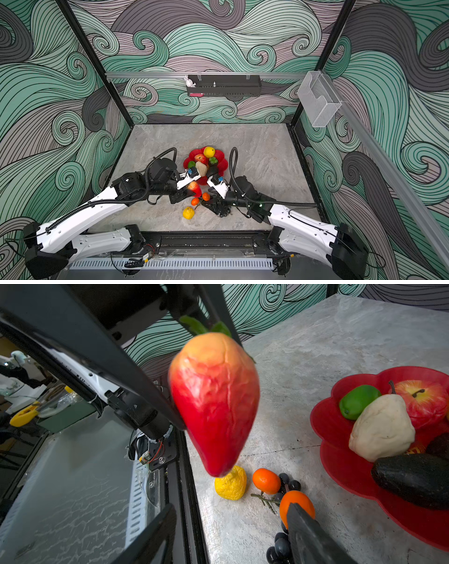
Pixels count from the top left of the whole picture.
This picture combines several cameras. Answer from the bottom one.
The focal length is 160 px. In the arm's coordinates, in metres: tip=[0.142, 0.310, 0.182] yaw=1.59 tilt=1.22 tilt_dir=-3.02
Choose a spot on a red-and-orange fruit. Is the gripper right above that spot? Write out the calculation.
Red-and-orange fruit: pixel (213, 404)
Spot straight below the gripper: (263, 546)
Offset right in the picture ≈ 0.009 m (as if seen from straight overhead; perspective puts the point's pixel left of the landing spot)
Offset up in the picture ≈ 0.028 m
Picture right, in the arm's axes = (cos(yaw), sin(yaw)) = (cos(1.59), sin(1.59)) = (-0.019, 1.000)
Picture up, in the arm's axes = (-sin(yaw), cos(yaw)) = (-1.000, -0.019)
Move = offset right × picture right + offset up × picture up = 0.009 × (-0.019, 1.000) + 0.028 × (-1.000, -0.019) = (-0.028, 0.008) m
New position = tip + move = (0.142, 0.310) + (-0.028, 0.008) = (0.114, 0.318) m
Length of the move = √((-0.028)² + 0.008²) = 0.029 m
Lined up (within 0.02 m)? 0.029 ≥ 0.02, so no
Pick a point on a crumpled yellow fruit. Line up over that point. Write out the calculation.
Crumpled yellow fruit: pixel (231, 483)
Spot straight below the gripper: (263, 546)
Offset right in the picture ≈ -0.035 m
Offset up in the picture ≈ 0.071 m
Picture right, in the arm's axes = (cos(yaw), sin(yaw)) = (cos(1.59), sin(1.59)) = (-0.019, 1.000)
Picture up, in the arm's axes = (-sin(yaw), cos(yaw)) = (-1.000, -0.019)
Move = offset right × picture right + offset up × picture up = -0.035 × (-0.019, 1.000) + 0.071 × (-1.000, -0.019) = (-0.070, -0.036) m
New position = tip + move = (0.142, 0.310) + (-0.070, -0.036) = (0.072, 0.274) m
Length of the move = √((-0.070)² + (-0.036)²) = 0.079 m
Already lined up (within 0.02 m)? 0.079 ≥ 0.02, so no
